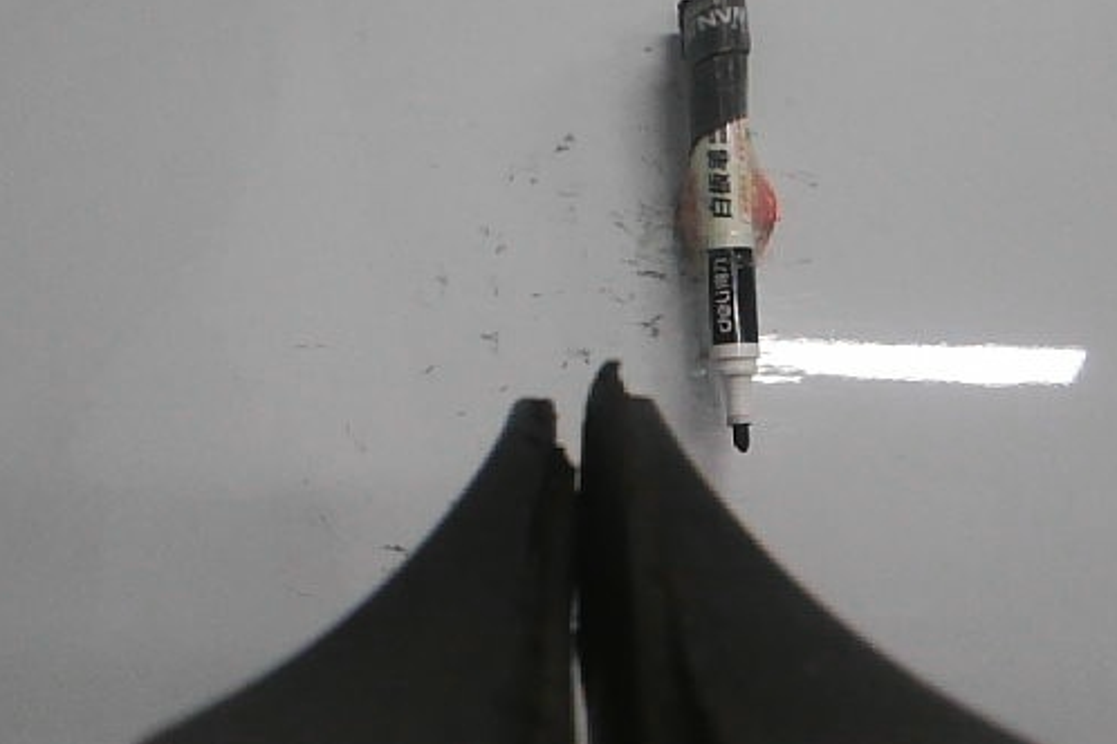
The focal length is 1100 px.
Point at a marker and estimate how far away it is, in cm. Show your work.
Position in the image: (730, 202)
Endpoints: (680, 219), (774, 218)
Span in the image = √((774 − 680)² + (219 − 218)²) = 94 px
Actual span ≈ 2.8 cm
Depth = focal length × actual span ÷ span in the image = 1100 × 2.8 ÷ 94 = 32.8 cm
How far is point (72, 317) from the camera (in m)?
0.348
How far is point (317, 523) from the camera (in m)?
0.336
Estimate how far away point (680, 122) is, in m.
0.352
